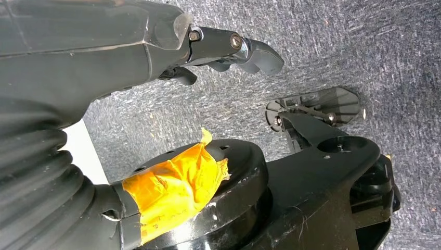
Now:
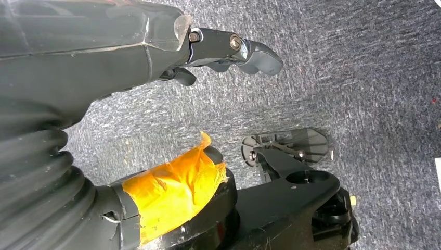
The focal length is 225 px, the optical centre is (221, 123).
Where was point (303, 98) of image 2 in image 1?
[331, 54]
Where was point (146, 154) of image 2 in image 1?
[171, 126]
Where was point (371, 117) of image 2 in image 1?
[412, 68]
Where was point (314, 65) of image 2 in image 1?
[344, 14]
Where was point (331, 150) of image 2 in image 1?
[363, 109]
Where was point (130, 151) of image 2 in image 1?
[155, 124]
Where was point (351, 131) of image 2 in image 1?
[387, 86]
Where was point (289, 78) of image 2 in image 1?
[315, 33]
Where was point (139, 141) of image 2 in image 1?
[162, 114]
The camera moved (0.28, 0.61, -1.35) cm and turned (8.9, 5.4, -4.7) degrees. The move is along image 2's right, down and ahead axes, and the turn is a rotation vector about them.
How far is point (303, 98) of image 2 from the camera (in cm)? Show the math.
In image 1: (331, 54)
Lens distortion: small
Corrected for the turn = (331, 54) rotated by (-8.9, -5.4, 4.7) degrees = (306, 100)
Disparity in x = 306 - 303 = 3 px, too small to triangulate
Depth by eye: about 50.7 cm
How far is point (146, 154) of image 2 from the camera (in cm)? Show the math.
In image 1: (171, 126)
Lens distortion: small
Corrected for the turn = (171, 126) rotated by (-8.9, -5.4, 4.7) degrees = (146, 157)
Disparity in y = 157 - 154 = 3 px, too small to triangulate
Depth by eye: about 75.0 cm
